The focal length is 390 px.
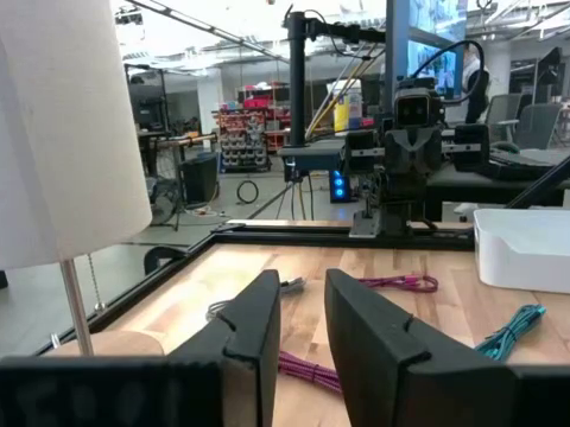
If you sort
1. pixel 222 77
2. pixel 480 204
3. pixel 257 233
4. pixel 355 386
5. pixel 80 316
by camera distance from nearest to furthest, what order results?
pixel 355 386, pixel 80 316, pixel 257 233, pixel 480 204, pixel 222 77

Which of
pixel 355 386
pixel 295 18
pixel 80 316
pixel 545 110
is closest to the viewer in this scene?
pixel 355 386

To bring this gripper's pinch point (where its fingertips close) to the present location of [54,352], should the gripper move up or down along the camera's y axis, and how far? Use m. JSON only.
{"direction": "down", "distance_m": 0.127}

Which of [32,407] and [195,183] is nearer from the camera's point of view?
[32,407]

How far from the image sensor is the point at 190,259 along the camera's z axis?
0.708 metres

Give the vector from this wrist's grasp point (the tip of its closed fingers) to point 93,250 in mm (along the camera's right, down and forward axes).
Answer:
(-146, 7, 165)

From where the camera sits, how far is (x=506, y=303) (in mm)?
507

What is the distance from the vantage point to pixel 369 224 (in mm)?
774

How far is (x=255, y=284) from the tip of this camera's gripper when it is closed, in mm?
20

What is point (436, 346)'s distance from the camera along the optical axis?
0.210 ft

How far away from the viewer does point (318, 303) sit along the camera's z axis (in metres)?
0.534

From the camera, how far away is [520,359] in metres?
0.395

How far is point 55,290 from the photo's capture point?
288.9cm

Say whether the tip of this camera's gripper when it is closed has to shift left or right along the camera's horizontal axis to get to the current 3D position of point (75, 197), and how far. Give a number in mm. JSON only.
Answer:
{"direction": "left", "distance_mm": 151}

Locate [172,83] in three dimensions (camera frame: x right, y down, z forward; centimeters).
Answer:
(-154.3, -178.3, 521.0)

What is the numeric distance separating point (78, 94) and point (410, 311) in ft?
1.442

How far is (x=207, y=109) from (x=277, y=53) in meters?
1.211

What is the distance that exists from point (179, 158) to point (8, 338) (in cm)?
278.0

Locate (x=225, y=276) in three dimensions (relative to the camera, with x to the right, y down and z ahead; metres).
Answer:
(-0.101, 0.106, 0.637)

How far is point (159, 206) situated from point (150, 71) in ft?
6.307

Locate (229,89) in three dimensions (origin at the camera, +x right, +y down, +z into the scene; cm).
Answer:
(-77.5, -172.7, 533.6)

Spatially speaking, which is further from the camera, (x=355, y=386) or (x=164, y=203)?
(x=164, y=203)

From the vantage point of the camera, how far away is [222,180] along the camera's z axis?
5449mm

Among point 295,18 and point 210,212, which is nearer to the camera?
point 295,18

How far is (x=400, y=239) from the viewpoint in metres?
0.715

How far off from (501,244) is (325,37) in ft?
3.314

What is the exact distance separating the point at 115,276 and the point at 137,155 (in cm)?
299.3
